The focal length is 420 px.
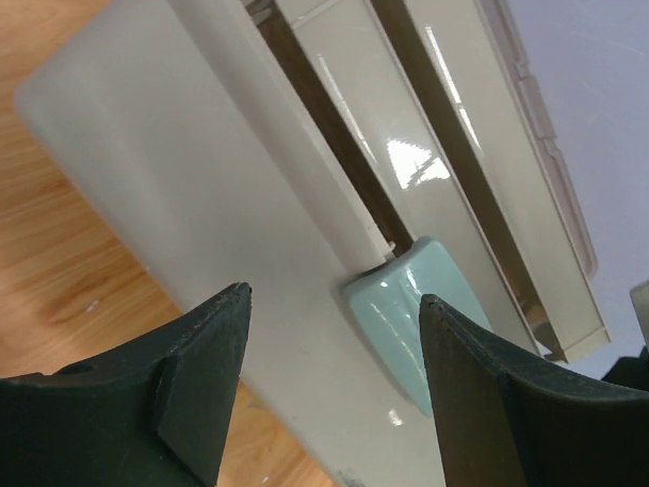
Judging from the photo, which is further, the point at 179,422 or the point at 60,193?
the point at 60,193

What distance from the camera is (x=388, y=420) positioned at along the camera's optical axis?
0.797ft

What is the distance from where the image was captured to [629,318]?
641 millimetres

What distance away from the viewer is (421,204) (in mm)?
227

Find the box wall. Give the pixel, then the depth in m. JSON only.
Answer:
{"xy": [190, 190], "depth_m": 0.190}

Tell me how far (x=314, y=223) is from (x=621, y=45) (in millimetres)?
535

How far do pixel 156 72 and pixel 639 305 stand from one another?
0.727ft

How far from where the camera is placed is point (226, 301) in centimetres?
12.5

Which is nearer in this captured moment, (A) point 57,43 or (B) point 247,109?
(B) point 247,109

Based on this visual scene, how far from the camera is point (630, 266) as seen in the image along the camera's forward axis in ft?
1.984

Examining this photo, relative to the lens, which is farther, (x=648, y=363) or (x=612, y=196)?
(x=612, y=196)

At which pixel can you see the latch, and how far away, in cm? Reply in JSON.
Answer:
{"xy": [409, 322], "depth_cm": 19.8}

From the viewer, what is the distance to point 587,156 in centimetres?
58.0

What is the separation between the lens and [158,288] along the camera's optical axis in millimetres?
339

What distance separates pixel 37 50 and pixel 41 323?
0.196 metres

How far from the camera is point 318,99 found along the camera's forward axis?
0.681 feet

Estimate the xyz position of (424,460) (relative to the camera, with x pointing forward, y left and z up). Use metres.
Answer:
(0.258, -0.063, -0.137)

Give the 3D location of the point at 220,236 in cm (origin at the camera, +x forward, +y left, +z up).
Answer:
(19.8, 4.9, 0.3)

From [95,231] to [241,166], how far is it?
7.24 inches
